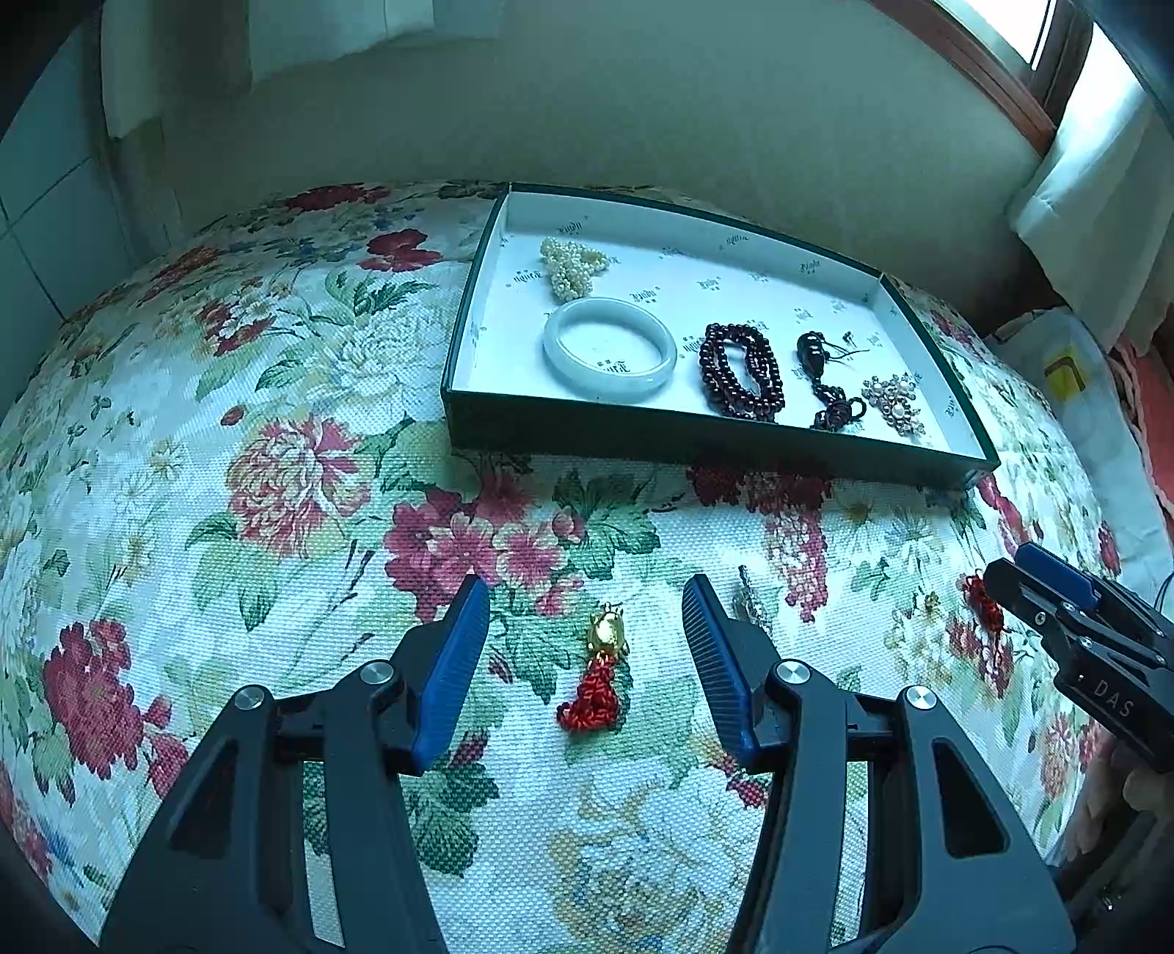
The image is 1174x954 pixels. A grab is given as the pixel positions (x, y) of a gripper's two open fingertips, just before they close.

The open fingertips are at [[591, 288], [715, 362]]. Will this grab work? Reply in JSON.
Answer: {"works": false, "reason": "slips"}

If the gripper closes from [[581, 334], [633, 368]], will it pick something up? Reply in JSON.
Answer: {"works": false, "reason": "misses"}

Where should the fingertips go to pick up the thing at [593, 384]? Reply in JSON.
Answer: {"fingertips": [[547, 310], [674, 398]]}

